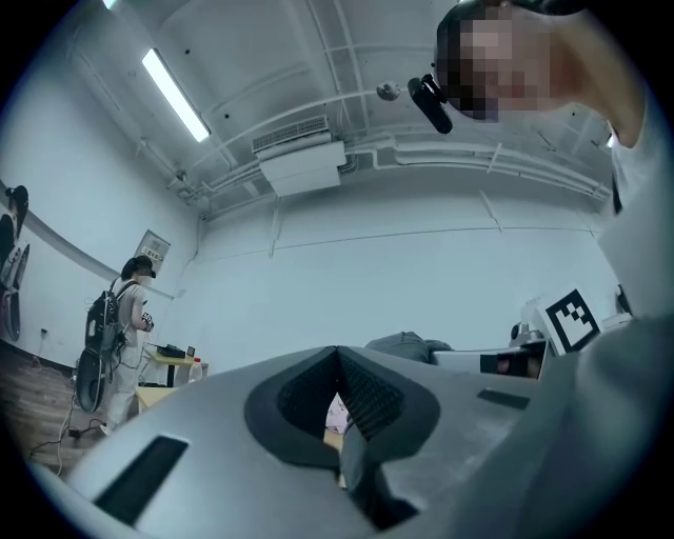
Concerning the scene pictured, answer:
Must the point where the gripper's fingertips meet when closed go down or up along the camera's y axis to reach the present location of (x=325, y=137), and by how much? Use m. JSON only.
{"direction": "up", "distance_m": 1.431}

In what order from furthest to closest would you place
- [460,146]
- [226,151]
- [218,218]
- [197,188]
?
[218,218], [197,188], [226,151], [460,146]

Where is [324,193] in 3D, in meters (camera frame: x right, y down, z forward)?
(-0.159, -1.085, 2.143)

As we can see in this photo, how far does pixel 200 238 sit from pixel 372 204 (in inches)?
121.12

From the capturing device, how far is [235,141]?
164.1 centimetres

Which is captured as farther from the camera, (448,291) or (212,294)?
(212,294)

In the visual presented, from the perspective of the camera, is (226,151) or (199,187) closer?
(226,151)

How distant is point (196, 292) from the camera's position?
1.922m

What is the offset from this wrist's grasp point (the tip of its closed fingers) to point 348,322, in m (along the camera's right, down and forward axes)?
(0.094, 0.402, 1.187)

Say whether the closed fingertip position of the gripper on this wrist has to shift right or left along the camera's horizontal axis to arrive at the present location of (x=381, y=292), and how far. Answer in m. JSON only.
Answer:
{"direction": "right", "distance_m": 0.390}

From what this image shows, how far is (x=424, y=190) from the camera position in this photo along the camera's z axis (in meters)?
1.756

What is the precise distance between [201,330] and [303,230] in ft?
6.098

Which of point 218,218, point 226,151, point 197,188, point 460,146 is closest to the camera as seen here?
point 460,146

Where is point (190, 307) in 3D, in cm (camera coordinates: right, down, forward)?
(-215.3, 57.9, 182.6)

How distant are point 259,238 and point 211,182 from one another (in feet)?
4.390

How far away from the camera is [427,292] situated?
1.249 m

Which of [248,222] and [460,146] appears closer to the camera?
[460,146]

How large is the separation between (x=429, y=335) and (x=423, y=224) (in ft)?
3.646

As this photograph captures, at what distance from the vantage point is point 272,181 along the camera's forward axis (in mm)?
1793

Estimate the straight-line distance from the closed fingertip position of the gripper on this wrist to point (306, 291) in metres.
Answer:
1.446

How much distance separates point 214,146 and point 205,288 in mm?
2000

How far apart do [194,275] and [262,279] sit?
1543 millimetres

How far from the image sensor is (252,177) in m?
1.966

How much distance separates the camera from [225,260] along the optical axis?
2.020 m

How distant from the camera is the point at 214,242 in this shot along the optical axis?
2.307 metres

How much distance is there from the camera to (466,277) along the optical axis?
1.205m

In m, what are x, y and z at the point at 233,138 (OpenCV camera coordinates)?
(-1.168, -1.488, 1.314)
